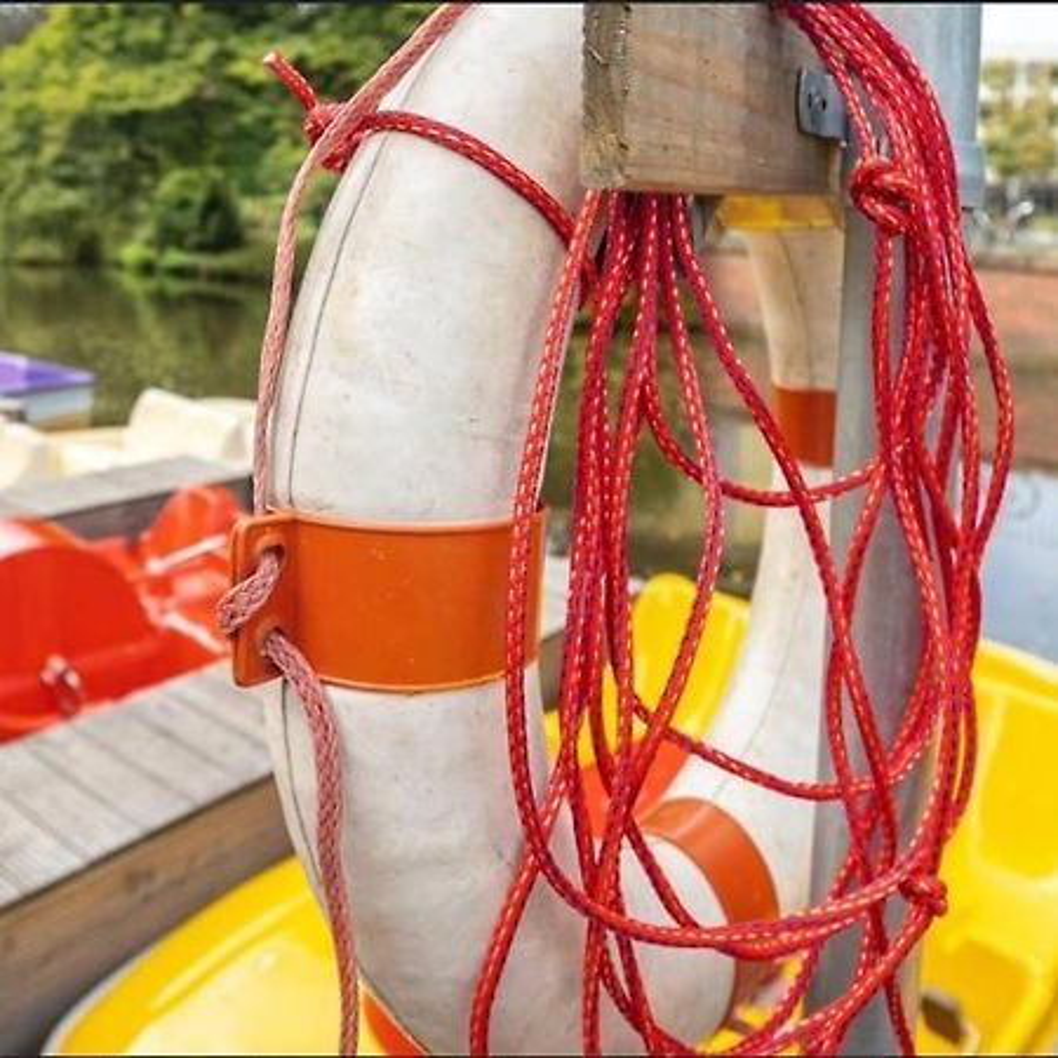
Measured in 3D, the distance from the plastic clip on strap near (384, 600) to the metal bracket near (819, 106) is 297 millimeters.
The metal bracket near (819, 106) appears at a camera distance of 858 millimeters.
The camera sees the plastic clip on strap near (384, 600) at a depth of 837 millimeters.
